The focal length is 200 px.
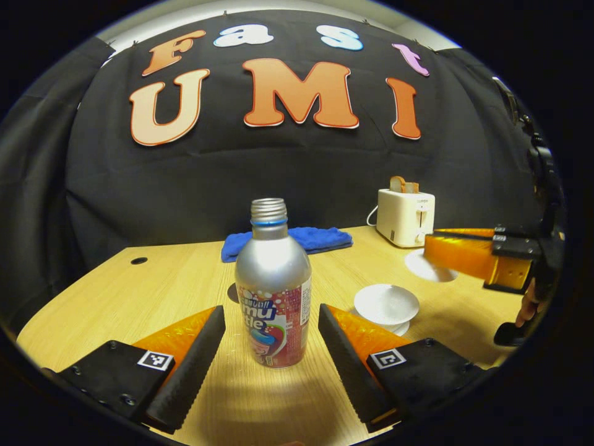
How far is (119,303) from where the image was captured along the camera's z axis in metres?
0.233

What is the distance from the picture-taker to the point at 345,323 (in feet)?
0.378

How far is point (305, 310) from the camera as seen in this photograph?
0.494ft

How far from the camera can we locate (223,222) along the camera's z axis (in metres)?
0.566

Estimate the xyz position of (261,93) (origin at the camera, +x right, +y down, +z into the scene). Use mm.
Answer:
(-83, -425, 451)

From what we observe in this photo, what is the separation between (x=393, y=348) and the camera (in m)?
0.080

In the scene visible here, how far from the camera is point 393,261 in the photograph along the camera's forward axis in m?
0.425

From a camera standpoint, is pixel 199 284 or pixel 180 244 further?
pixel 180 244

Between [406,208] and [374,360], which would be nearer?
[374,360]

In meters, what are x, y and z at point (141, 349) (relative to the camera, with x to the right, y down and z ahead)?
(-0.074, 0.074, 0.055)

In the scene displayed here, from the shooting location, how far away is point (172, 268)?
1.320 feet

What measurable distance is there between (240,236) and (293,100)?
1.577 ft

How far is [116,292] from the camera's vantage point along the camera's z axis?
0.266 metres

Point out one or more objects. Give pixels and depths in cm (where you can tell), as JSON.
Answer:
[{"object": "folded blue towel", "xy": [319, 240], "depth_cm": 49.7}, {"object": "silver water bottle", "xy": [272, 291]}, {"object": "white toaster", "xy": [406, 217], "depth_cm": 46.7}, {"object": "white teacup", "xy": [386, 305]}, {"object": "white lid", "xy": [430, 267]}, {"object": "wooden table", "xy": [167, 291], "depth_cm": 31.0}]

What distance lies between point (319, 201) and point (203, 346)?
57.1cm

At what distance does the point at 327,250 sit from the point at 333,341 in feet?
1.301

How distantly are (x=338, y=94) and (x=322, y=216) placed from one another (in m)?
0.464

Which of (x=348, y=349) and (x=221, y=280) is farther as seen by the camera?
(x=221, y=280)
